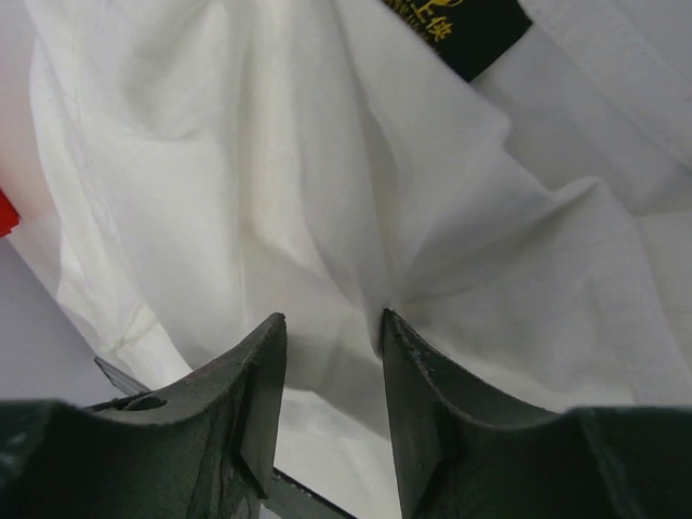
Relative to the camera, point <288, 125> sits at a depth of 0.14 meters.
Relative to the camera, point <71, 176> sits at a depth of 0.28 meters.
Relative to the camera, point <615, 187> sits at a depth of 0.09 meters.
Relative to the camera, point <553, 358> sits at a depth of 0.13 meters.
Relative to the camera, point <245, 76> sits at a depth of 0.14 meters.
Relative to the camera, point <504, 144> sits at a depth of 0.10 meters.
